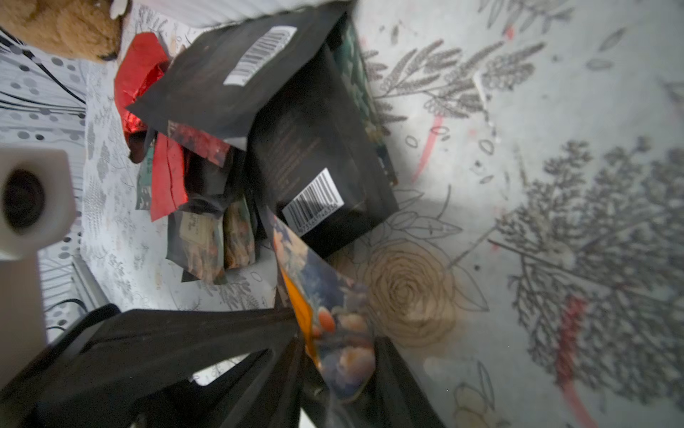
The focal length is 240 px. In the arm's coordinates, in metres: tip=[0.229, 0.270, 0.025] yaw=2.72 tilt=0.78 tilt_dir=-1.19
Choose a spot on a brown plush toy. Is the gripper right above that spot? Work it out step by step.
Brown plush toy: at (70, 29)
Going straight down, the gripper lands at: (340, 350)
Gap right in the image ≈ -0.338 m
Gap up in the image ≈ 0.248 m
Image right, in the arm's axes = (cos(yaw), sin(yaw)) = (cos(2.72), sin(2.72)) = (-0.912, 0.409)
Image up, in the arm's axes = (-sin(yaw), cos(yaw)) = (-0.409, -0.912)
Move = gap right × image right + gap up × image up = -0.338 × (-0.912, 0.409) + 0.248 × (-0.409, -0.912) = (0.207, -0.364) m
New position = tip + move = (0.229, 0.270) + (0.207, -0.364) = (0.436, -0.094) m
Distance to move = √(0.207² + (-0.364)²) = 0.419 m
Lined up (within 0.02 m)? 0.419 ≥ 0.02, so no
